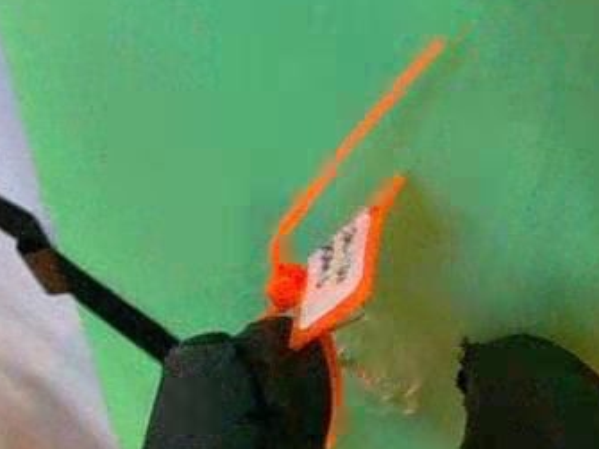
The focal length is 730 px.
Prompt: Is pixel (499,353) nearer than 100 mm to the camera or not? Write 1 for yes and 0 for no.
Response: 1

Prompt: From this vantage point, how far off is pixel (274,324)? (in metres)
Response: 0.093 m.

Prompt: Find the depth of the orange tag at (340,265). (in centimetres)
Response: 9.3 cm.

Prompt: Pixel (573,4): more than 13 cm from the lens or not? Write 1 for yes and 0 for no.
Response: 0

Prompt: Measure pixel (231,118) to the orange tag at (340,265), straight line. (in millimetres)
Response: 30 mm.

